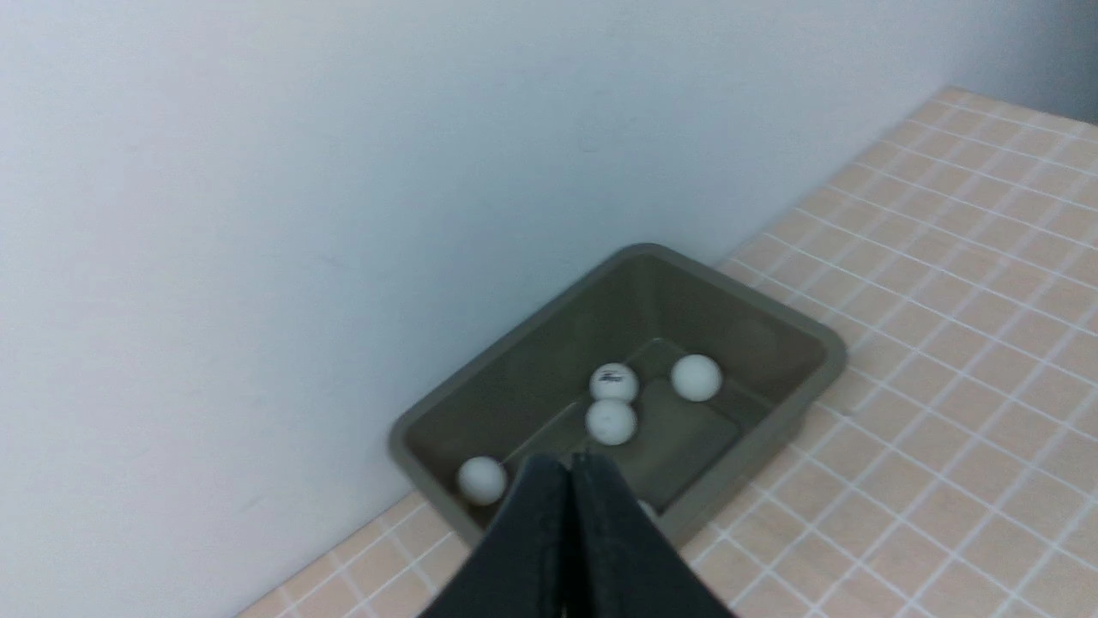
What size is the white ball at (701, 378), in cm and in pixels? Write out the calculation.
Actual span ≈ 4.2 cm
Opposite edges: (671, 378), (721, 378)
Apparent span = 721 - 671 = 50 px
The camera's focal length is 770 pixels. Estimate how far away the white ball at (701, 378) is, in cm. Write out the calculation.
Distance from the camera = focal length · actual span / apparent span = 770 · 4.2 / 50 = 64.7 cm
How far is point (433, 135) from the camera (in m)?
0.526
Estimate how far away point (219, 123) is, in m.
0.440
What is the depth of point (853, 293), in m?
0.711
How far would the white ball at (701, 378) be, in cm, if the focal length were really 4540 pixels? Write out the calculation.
Distance from the camera = focal length · actual span / apparent span = 4540 · 4.2 / 50 = 381.4 cm
